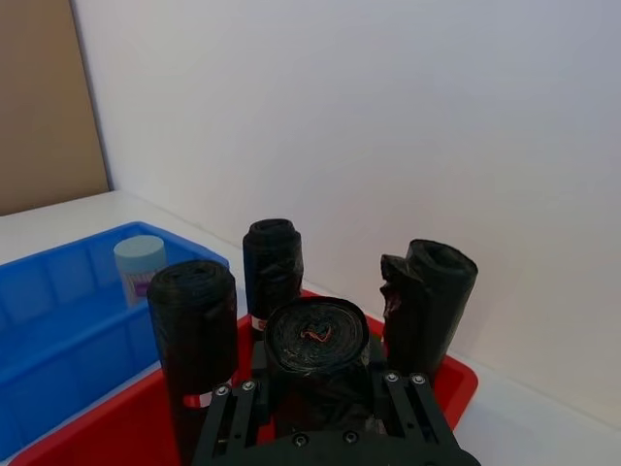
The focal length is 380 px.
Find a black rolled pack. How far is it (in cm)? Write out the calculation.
Position in the image: (316, 359)
Endpoints: (269, 369), (367, 360)
Size in the image = √((367 - 269)² + (369 - 360)²) = 98 px
Actual size ≈ 3.6 cm
Depth = focal length · actual size / size in the image = 380 · 3.6 / 98 = 14.0 cm
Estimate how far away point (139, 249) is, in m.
0.394
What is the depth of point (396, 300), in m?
0.240
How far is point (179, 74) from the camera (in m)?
0.552
